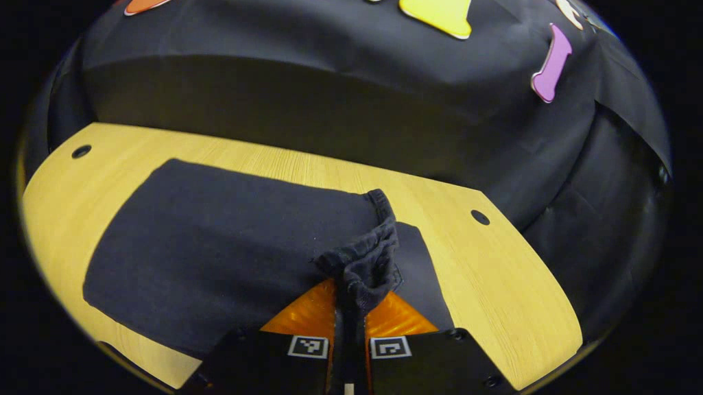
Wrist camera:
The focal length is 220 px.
What distance separates the surface at 428,227 from the camera?
1: 221 mm
2: 146 mm
3: 97 mm
4: 336 mm
4
Guess how far the surface at 350,149 is from the lens.
1: 841 mm
2: 385 mm
2
Of the surface at 339,136 and the surface at 312,318, which sits deeper in the scene?
1: the surface at 339,136
2: the surface at 312,318
1
The surface at 214,62 or the surface at 408,129, farther from camera?
1: the surface at 214,62
2: the surface at 408,129
2
From this vantage point, how far off is the surface at 472,262?
1: 448 mm
2: 193 mm
3: 294 mm
4: 682 mm
3
How far from the surface at 312,318 is the surface at 428,227?
1: 280 mm
2: 56 mm
3: 96 mm
4: 164 mm
1
